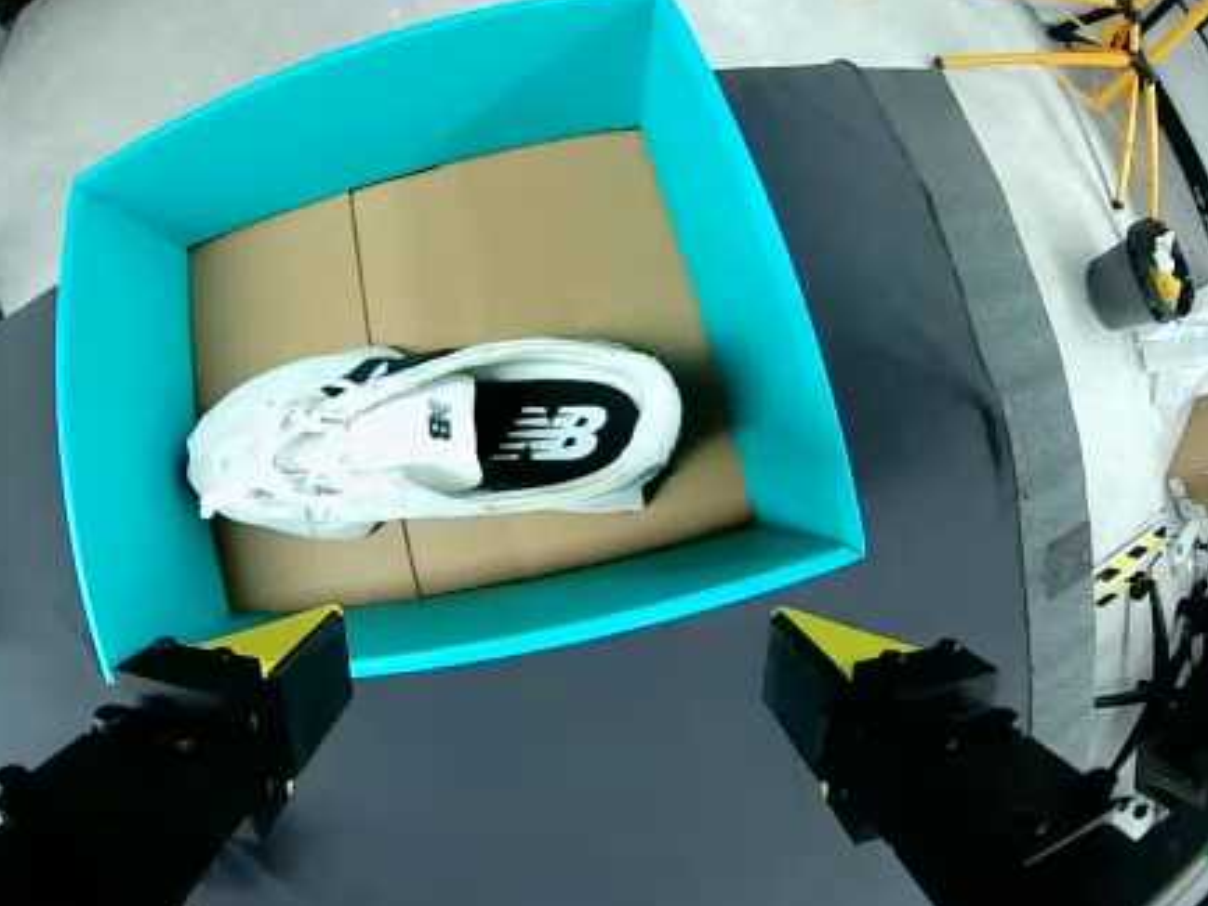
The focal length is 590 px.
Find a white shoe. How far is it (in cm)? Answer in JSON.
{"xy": [333, 444], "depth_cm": 27.1}
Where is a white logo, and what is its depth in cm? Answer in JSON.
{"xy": [562, 436], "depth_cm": 30.6}
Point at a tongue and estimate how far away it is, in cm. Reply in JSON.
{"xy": [419, 436], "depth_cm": 26.3}
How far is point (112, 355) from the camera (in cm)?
28.0
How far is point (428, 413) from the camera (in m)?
0.265
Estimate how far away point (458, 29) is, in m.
0.252
